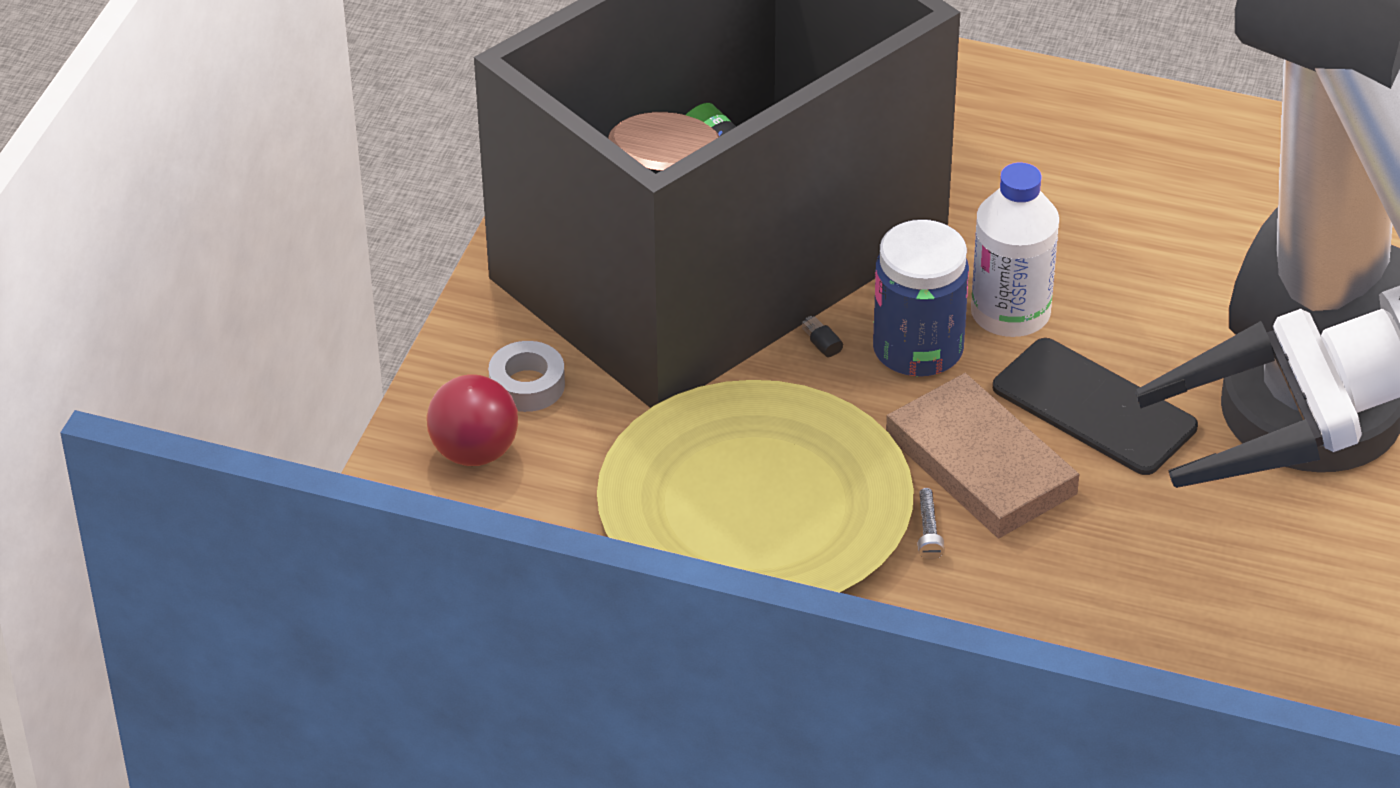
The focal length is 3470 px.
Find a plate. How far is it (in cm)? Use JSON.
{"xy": [760, 482], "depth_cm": 252.0}
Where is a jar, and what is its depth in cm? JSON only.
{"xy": [920, 298], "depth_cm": 253.8}
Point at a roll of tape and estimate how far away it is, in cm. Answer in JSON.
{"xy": [533, 361], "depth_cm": 260.3}
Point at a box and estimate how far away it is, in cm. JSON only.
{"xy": [982, 455], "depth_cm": 251.2}
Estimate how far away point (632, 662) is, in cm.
203.5
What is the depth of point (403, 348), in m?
3.71
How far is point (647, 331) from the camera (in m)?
2.53
